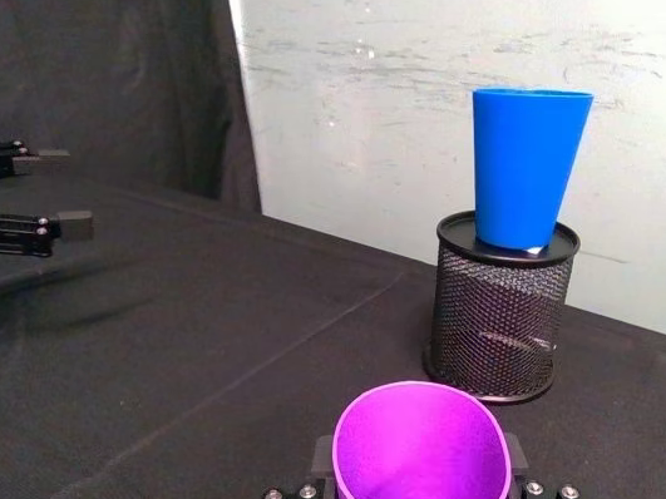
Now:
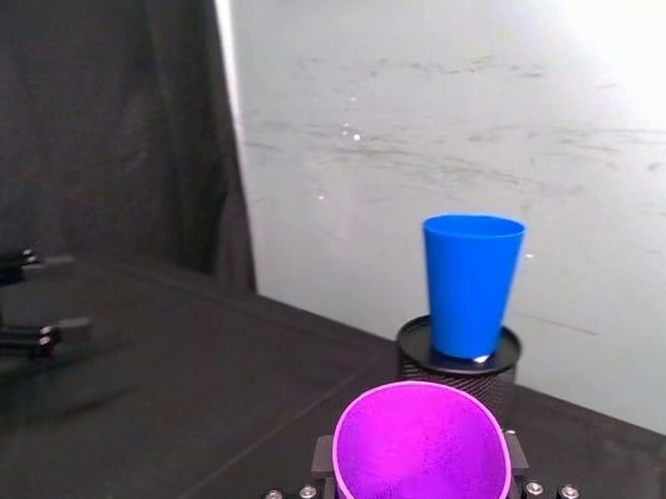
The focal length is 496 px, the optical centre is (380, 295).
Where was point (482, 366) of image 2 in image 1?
[536, 257]
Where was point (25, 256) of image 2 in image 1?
[16, 147]
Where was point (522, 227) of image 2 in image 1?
[589, 96]
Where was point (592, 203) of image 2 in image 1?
[631, 118]
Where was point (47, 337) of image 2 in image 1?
[44, 229]
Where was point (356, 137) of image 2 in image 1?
[371, 54]
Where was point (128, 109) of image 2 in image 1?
[123, 21]
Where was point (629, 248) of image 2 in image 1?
out of view
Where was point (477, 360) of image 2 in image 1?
[530, 251]
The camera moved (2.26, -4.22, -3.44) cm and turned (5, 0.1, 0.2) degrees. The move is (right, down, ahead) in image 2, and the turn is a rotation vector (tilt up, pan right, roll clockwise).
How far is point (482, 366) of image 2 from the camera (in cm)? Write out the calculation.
Match in image 1: (536, 257)
Lens distortion: small
With the camera's turn undone = (536, 257) rotated by (-5, -0.1, -0.2) degrees = (535, 300)
Disparity in y = 300 - 366 = -66 px
Pixels from centre = 300 - 295 = 5 px
Depth = (focal length · move down - pixels from centre · move ahead) / disparity = (496 · (-4.22) - 5 · (-3.44)) / (-66) = (-2093.12 - (-17.2)) / (-66) = -2075.92 / (-66) = 31.5 cm
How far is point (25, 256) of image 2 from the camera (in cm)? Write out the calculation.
Match in image 1: (16, 147)
Lens distortion: small
With the camera's turn undone = (16, 147) rotated by (-5, -0.1, -0.2) degrees = (22, 194)
Disparity in y = 194 - 256 = -62 px
Pixels from centre = 194 - 295 = -101 px
Depth = (focal length · move down - pixels from centre · move ahead) / disparity = (496 · (-4.22) - (-101) · (-3.44)) / (-62) = (-2093.12 - 347.44) / (-62) = -2440.56 / (-62) = 39.4 cm
